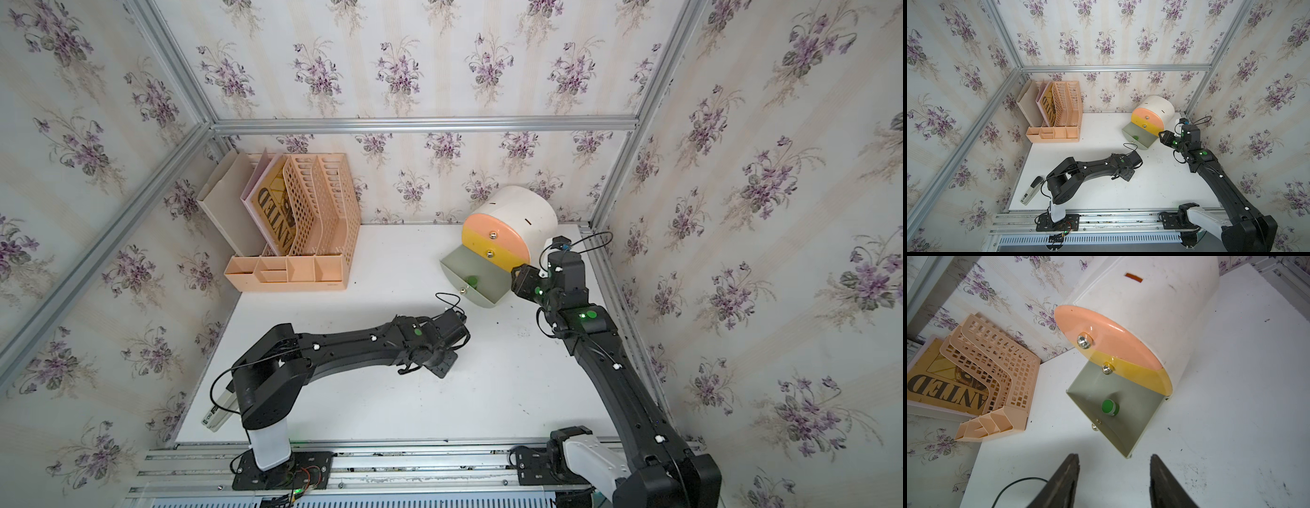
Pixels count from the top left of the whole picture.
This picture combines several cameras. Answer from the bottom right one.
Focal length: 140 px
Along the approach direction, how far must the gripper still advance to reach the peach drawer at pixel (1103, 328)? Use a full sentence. The forward distance from the fingertips along the gripper's pointing direction to the peach drawer at pixel (1103, 328) is 0.104 m.
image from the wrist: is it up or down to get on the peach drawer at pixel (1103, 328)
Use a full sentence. In the wrist camera frame, the gripper points at the peach drawer at pixel (1103, 328) by going up.
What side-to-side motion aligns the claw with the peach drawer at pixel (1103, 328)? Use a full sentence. The left/right displacement of the peach drawer at pixel (1103, 328) relative to the tool tip is 0.009 m left.
